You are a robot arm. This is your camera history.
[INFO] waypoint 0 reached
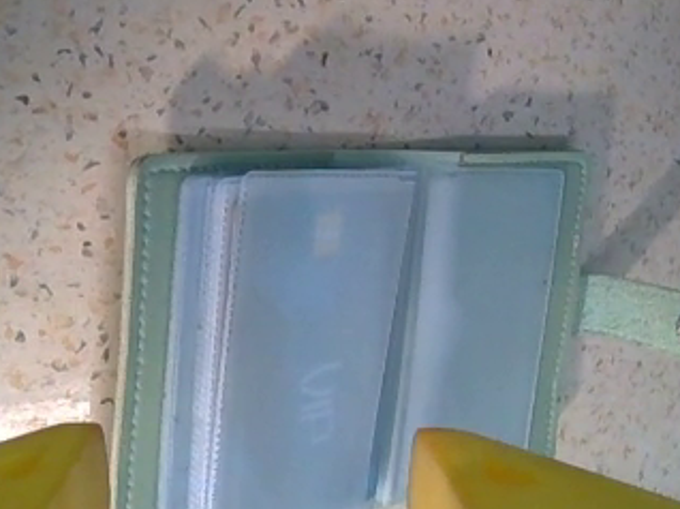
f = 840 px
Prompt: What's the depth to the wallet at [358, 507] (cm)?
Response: The distance between the lens and the wallet at [358, 507] is 23.1 cm.

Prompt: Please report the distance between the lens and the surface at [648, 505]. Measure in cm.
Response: The camera is separated from the surface at [648, 505] by 7.7 cm.

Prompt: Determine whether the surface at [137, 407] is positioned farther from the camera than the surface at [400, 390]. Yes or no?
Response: No

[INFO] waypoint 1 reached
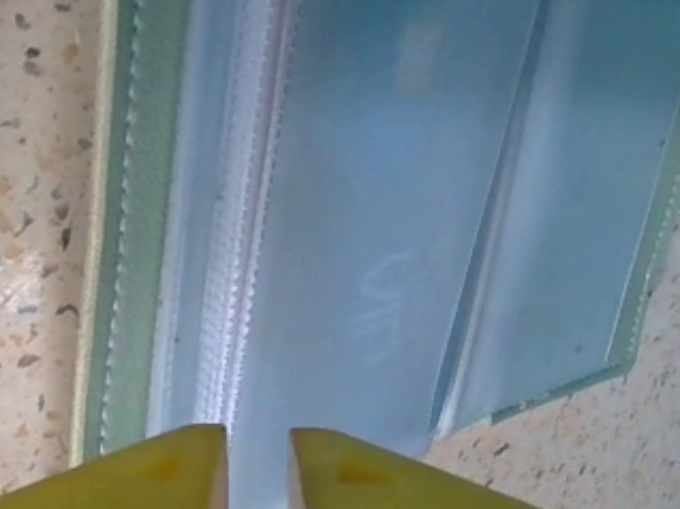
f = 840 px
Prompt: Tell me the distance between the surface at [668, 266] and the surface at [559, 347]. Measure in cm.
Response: From the surface at [668, 266] to the surface at [559, 347] it is 6.1 cm.

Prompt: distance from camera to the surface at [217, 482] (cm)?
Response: The estimated depth of the surface at [217, 482] from the camera is 7.9 cm.

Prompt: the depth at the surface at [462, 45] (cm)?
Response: The scene depth at the surface at [462, 45] is 13.1 cm.

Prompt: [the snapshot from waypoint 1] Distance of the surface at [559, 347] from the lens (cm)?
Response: The distance between the lens and the surface at [559, 347] is 20.1 cm.

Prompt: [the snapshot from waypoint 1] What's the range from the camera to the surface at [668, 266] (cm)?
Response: The range from the camera to the surface at [668, 266] is 24.3 cm.

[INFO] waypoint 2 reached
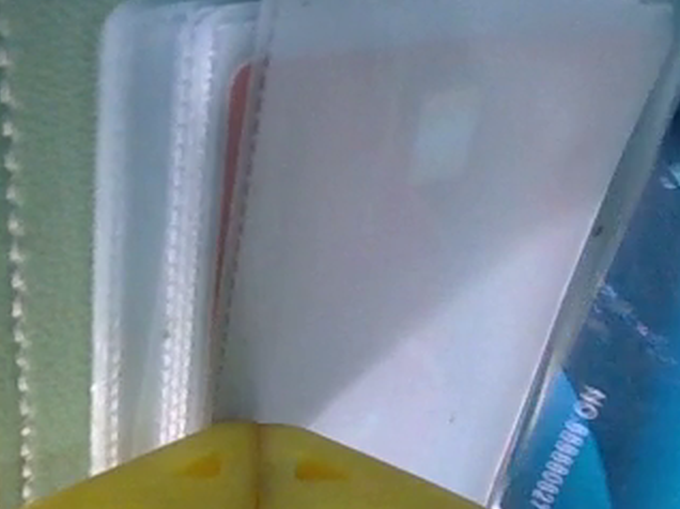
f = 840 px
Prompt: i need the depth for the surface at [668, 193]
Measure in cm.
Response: The estimated depth of the surface at [668, 193] from the camera is 12.1 cm.

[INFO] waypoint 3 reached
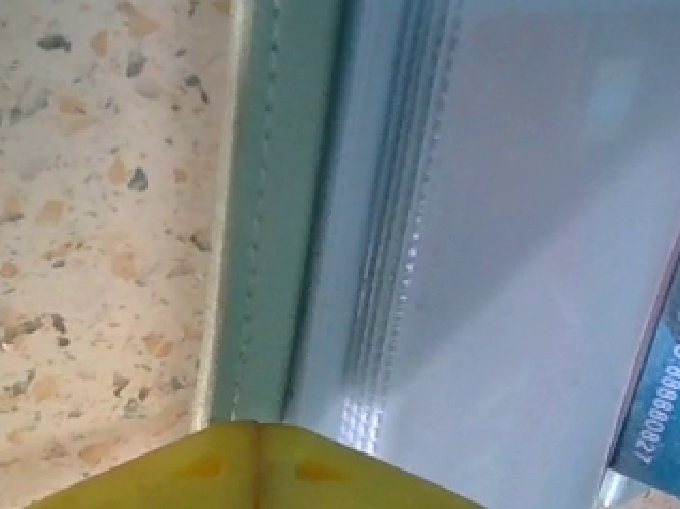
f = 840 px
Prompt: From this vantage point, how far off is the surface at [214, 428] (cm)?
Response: In camera coordinates, the surface at [214, 428] has a depth of 8.9 cm.

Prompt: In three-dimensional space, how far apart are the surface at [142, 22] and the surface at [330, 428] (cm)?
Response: The estimated distance from the surface at [330, 428] to the surface at [142, 22] is 5.3 cm.

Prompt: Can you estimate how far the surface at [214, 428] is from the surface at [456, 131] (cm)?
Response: Going straight from the surface at [456, 131] to the surface at [214, 428] covers 4.0 cm.

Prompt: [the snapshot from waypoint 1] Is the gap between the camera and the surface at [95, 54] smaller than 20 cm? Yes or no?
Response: Yes

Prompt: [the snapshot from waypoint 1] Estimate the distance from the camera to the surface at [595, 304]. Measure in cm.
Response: From the look of it, the surface at [595, 304] is 20.5 cm from the camera.

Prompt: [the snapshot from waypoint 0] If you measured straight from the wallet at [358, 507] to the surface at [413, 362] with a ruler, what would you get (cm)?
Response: The direct distance between the wallet at [358, 507] and the surface at [413, 362] works out to 4.1 cm.

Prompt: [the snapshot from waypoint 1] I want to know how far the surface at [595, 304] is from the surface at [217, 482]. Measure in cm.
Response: distance from the surface at [595, 304] to the surface at [217, 482] is roughly 14.5 cm

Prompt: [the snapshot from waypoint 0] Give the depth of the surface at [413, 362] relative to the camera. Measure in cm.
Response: The distance from the camera to the surface at [413, 362] is 23.9 cm.

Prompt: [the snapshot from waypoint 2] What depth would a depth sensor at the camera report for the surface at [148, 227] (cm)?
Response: The z-distance from the camera to the surface at [148, 227] is 7.9 cm.

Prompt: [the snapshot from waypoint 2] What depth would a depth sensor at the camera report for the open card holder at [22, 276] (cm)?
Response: The open card holder at [22, 276] sits 7.4 cm from the camera.

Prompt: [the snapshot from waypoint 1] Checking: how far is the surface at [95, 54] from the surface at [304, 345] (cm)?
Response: The distance of the surface at [95, 54] from the surface at [304, 345] is about 5.6 cm.

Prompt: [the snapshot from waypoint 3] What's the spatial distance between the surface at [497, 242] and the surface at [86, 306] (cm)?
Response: Straight-line distance, the surface at [497, 242] to the surface at [86, 306]: 4.8 cm.

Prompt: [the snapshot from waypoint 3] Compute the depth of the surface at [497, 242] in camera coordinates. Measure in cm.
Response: The distance from the camera to the surface at [497, 242] is 10.2 cm.

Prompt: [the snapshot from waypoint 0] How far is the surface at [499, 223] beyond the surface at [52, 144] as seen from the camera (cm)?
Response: From the camera, the surface at [499, 223] is more distant than the surface at [52, 144] by 8.3 cm.

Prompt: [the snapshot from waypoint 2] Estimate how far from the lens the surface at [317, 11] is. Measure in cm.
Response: The estimated depth of the surface at [317, 11] from the camera is 7.7 cm.

